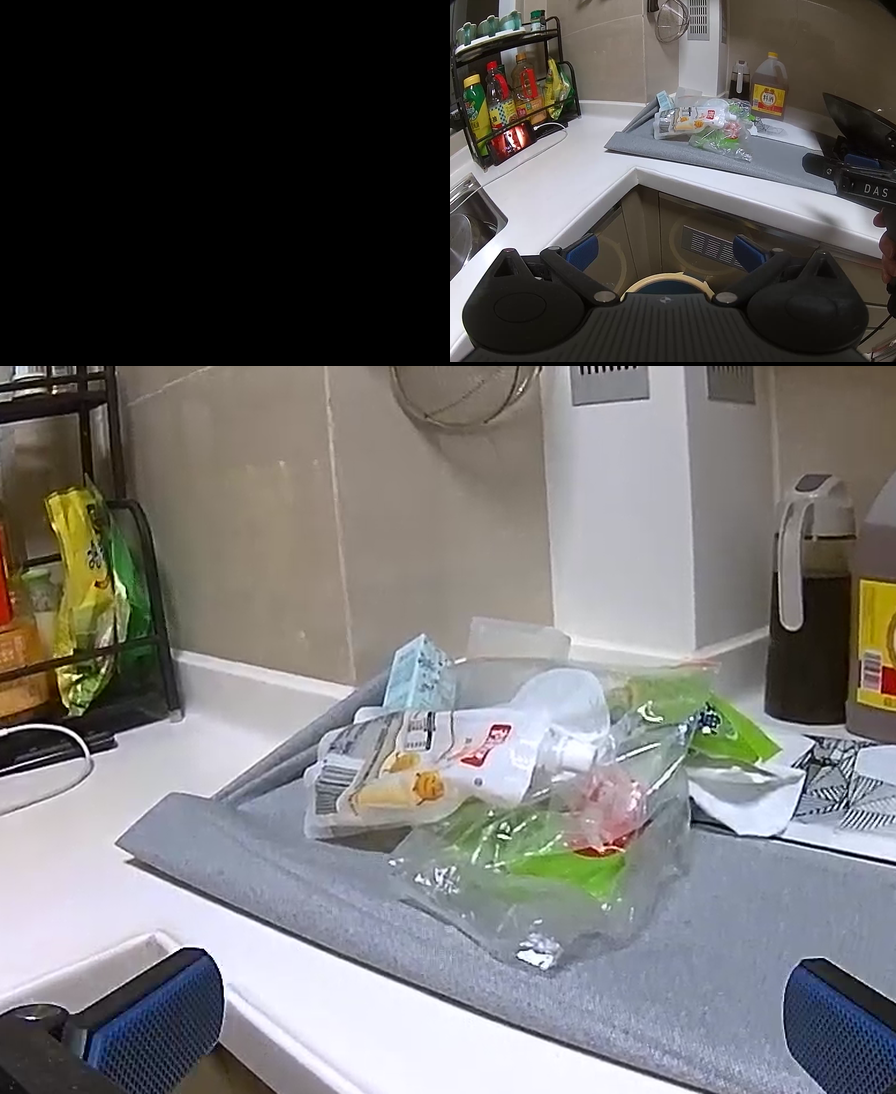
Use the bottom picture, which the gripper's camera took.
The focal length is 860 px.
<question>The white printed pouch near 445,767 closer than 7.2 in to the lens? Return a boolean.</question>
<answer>false</answer>
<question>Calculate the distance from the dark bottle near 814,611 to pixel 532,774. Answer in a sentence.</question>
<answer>My estimate is 13.0 in.</answer>
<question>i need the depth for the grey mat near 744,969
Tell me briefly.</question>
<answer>Roughly 12.2 in from the viewpoint.</answer>
